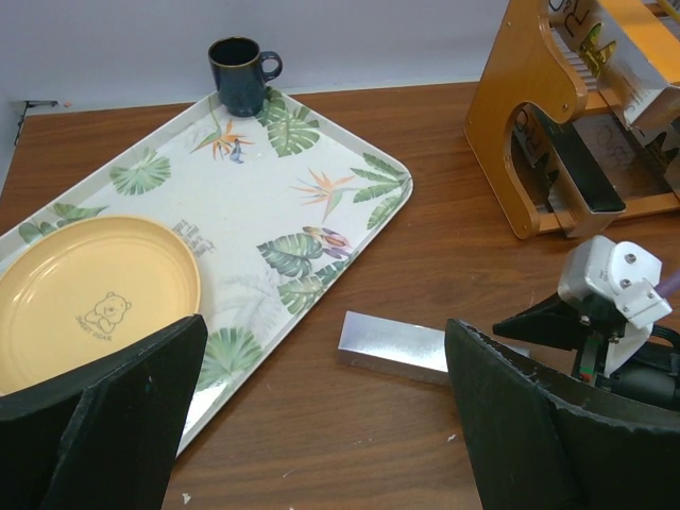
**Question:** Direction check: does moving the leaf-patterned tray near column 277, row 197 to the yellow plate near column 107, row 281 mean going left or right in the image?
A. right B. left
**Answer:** B. left

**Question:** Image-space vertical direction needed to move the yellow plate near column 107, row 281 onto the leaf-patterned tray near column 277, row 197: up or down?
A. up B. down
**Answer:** A. up

